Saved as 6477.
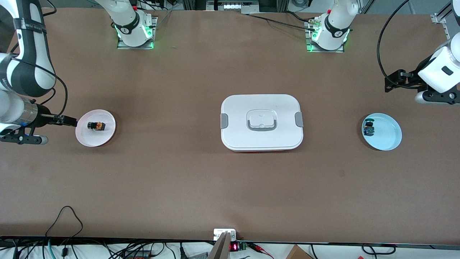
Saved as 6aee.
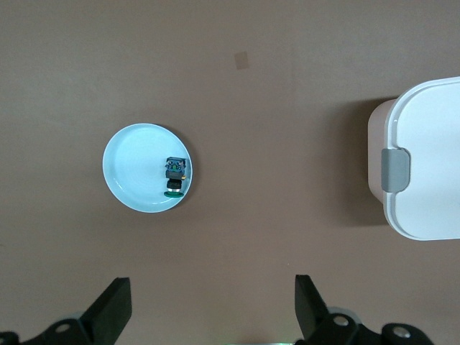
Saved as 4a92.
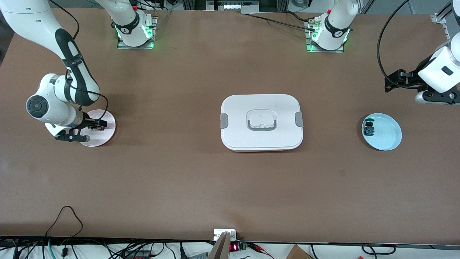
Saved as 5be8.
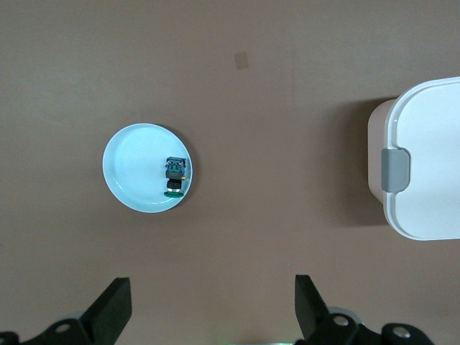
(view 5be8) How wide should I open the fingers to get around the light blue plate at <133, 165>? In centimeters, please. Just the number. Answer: 18.5
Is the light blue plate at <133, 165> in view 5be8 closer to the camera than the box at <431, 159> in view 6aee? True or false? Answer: False.
